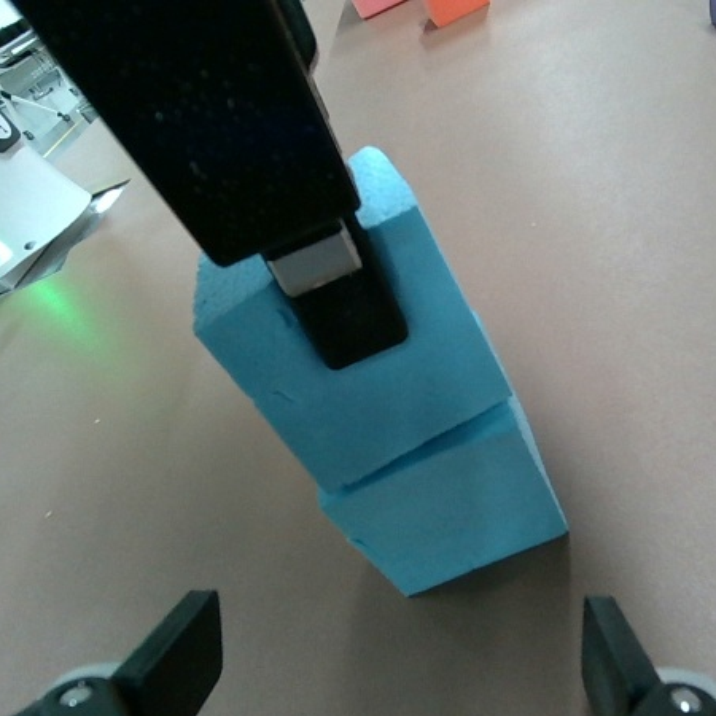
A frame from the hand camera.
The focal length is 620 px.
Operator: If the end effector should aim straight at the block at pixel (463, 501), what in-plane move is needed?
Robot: 16 mm right / 21 mm up
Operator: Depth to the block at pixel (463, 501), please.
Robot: ~189 mm
